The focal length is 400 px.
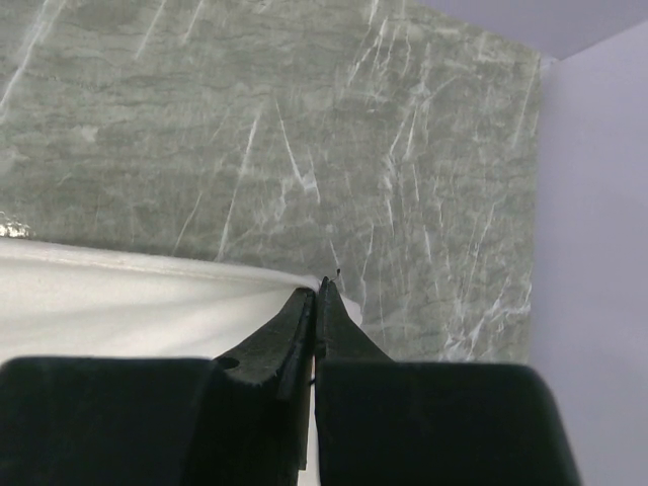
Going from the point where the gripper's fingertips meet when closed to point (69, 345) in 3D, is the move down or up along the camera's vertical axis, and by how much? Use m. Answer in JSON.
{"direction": "down", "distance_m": 0.033}

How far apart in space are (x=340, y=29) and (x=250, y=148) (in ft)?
0.336

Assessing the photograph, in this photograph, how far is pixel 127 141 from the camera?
0.670ft

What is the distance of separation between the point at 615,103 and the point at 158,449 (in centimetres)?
39.2

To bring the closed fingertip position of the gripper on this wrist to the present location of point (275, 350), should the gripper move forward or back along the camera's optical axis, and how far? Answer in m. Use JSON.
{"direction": "back", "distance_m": 0.066}

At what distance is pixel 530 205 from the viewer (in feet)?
1.087

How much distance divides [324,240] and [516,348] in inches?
7.59

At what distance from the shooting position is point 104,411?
0.031m

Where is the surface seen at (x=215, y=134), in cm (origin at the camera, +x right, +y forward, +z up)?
(-6.6, 22.3, 6.0)

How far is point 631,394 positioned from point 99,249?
0.361m

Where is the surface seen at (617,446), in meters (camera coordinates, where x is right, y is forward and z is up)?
(0.210, 0.290, -0.151)

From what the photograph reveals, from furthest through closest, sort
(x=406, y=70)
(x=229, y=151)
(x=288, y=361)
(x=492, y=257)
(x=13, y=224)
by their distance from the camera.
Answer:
(x=492, y=257), (x=406, y=70), (x=229, y=151), (x=13, y=224), (x=288, y=361)

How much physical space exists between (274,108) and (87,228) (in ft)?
0.398

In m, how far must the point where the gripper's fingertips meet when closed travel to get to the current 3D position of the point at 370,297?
0.121

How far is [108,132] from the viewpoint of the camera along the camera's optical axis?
0.659 feet

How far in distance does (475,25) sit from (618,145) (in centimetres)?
14.6

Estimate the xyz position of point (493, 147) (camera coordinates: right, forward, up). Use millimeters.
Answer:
(128, 315, 75)

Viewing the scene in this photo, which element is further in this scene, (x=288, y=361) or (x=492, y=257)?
(x=492, y=257)

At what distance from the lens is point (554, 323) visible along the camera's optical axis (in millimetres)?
339

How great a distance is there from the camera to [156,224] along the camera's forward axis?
0.688 feet

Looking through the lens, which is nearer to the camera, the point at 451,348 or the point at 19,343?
the point at 19,343

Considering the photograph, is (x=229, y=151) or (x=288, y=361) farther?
(x=229, y=151)

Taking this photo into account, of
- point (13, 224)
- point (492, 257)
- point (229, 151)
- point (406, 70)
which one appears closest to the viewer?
point (13, 224)

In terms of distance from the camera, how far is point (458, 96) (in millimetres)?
299

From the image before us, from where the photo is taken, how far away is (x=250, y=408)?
0.155 ft

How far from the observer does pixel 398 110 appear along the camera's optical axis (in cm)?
27.6

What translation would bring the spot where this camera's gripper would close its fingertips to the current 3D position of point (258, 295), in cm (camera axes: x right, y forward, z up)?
(-3.6, 7.2, -1.1)
